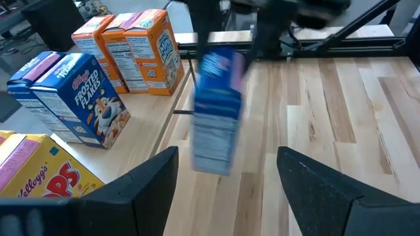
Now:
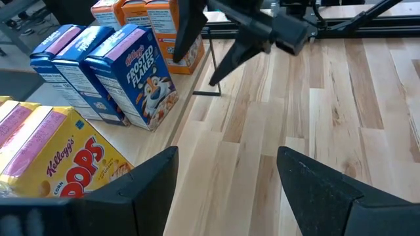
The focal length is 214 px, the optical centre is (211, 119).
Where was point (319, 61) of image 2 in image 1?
[296, 80]
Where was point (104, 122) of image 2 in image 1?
[84, 144]
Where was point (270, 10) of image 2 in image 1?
[249, 32]
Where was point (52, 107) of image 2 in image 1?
[25, 135]
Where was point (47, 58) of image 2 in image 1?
[25, 84]
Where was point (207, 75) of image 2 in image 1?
[190, 95]
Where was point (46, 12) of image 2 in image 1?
[30, 31]
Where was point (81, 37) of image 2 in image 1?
[61, 63]
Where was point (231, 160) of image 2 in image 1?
[213, 178]
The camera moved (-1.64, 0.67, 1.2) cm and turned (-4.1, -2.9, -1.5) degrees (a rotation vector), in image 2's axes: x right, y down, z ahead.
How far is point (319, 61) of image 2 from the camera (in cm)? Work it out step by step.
In image 1: (296, 80)
Lens distortion: small
Corrected for the turn = (296, 80) rotated by (4.1, 2.9, 1.5) degrees = (312, 65)
Parallax in x = 312 - 319 = -7 px, too small to triangulate
Depth by eye ≈ 54.5 cm
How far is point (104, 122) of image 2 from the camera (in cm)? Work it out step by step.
In image 1: (84, 144)
Lens distortion: small
Corrected for the turn = (84, 144) rotated by (4.1, 2.9, 1.5) degrees = (98, 125)
Parallax in x = 98 - 104 = -6 px, too small to triangulate
Depth by eye ≈ 33.2 cm
